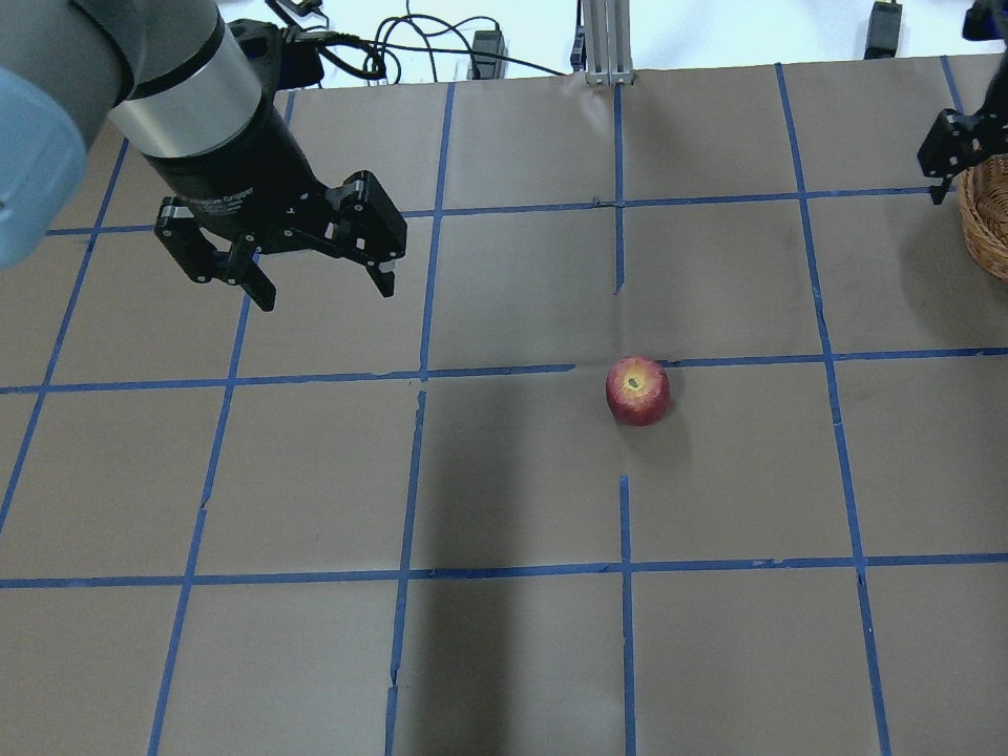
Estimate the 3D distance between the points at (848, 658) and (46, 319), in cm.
106.1
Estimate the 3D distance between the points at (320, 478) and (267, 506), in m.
0.066
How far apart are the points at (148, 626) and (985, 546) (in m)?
0.898
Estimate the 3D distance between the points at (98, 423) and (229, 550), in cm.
25.5
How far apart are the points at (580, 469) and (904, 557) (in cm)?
36.0
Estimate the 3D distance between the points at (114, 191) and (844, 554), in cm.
108.4
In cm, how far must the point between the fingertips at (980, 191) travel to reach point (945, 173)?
7.0
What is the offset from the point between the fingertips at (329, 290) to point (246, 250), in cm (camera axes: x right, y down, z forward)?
-2.7, -1.8, -7.2
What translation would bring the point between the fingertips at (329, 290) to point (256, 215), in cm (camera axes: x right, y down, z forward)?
0.5, -2.9, -12.4
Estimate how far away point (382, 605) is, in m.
0.782
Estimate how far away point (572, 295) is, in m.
0.931
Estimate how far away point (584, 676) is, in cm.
74.3
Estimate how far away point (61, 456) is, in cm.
87.6
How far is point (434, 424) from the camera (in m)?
0.870
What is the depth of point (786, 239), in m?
0.943
